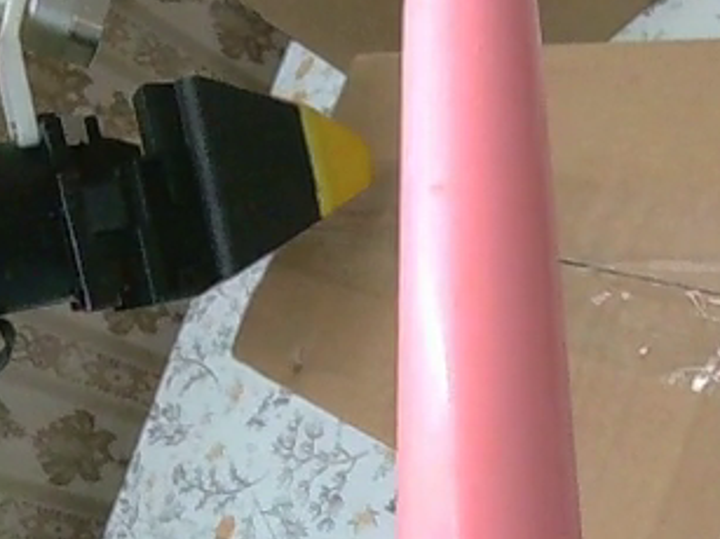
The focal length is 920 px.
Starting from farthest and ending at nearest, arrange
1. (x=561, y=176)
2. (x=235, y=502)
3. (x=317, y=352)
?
1. (x=235, y=502)
2. (x=317, y=352)
3. (x=561, y=176)

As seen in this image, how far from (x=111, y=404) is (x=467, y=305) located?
0.831 m

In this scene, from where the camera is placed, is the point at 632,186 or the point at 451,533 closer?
the point at 451,533

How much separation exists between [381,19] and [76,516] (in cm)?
54.8

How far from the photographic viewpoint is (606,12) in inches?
20.17

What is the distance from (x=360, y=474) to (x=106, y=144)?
300 mm

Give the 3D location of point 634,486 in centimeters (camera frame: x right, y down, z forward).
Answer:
(6.2, 4.9, 19.9)

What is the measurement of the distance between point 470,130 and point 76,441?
825mm

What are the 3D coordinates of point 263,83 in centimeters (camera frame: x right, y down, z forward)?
(-9.1, -18.2, 94.0)

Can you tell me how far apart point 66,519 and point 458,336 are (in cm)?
83.8

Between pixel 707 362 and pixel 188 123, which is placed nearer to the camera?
pixel 707 362

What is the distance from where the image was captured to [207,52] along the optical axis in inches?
35.65

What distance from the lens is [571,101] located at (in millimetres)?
263

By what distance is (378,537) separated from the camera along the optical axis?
0.507 meters

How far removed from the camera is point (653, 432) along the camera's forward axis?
200mm

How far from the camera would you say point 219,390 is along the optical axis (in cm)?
71.3

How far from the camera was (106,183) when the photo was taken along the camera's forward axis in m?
0.290

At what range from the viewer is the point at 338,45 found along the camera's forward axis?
509mm

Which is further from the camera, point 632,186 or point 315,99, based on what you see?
point 315,99

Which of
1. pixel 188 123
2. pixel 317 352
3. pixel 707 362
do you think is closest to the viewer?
pixel 707 362

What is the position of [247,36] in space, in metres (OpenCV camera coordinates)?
(-0.105, -0.224, 0.928)

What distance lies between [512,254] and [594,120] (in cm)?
20.5

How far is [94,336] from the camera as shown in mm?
841
